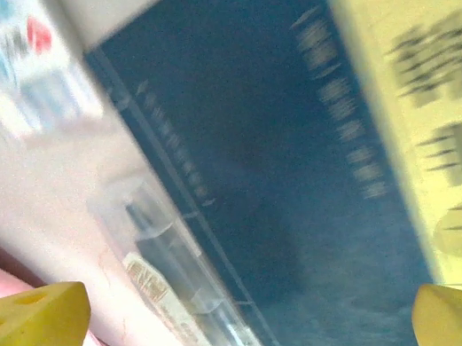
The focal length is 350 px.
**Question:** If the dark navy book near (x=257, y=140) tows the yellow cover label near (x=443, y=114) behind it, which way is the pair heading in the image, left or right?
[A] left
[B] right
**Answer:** A

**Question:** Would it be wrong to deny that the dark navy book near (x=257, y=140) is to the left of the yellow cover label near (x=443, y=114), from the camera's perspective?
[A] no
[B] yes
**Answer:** B

